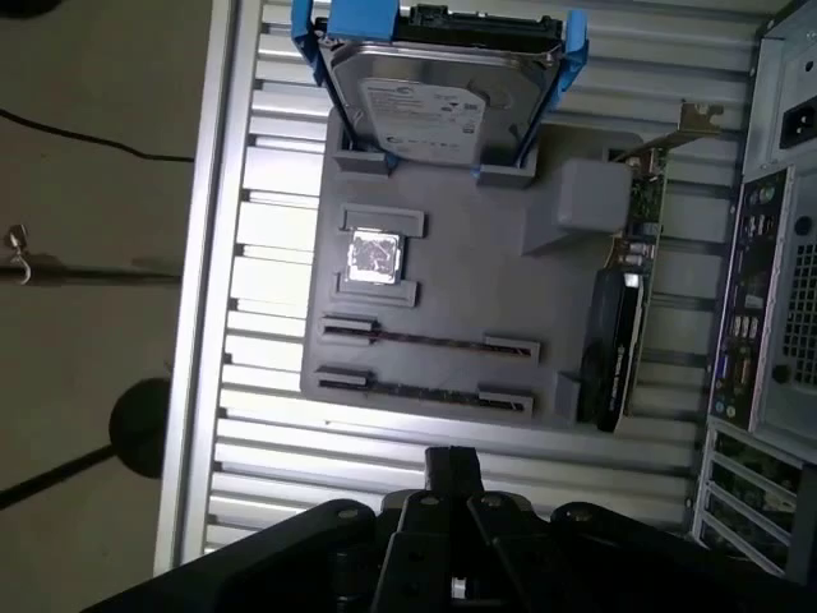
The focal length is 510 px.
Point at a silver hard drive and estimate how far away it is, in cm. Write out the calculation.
Position in the image: (429, 104)
Edge pixels: (328, 75), (550, 96)
Apparent size = sqrt((550 - 328)^2 + (96 - 75)^2) = 223 px
Physical size: about 10.2 cm
Depth = focal length * physical size / apparent size = 510 * 10.2 / 223 = 23.3 cm
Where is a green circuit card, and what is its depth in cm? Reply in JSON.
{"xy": [612, 359], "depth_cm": 27.4}
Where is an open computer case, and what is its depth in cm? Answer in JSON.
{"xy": [779, 256], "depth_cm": 28.7}
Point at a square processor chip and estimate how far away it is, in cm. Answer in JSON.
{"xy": [374, 256], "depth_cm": 33.9}
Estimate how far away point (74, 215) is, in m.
1.22
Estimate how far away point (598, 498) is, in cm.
35.5
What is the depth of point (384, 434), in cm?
36.2
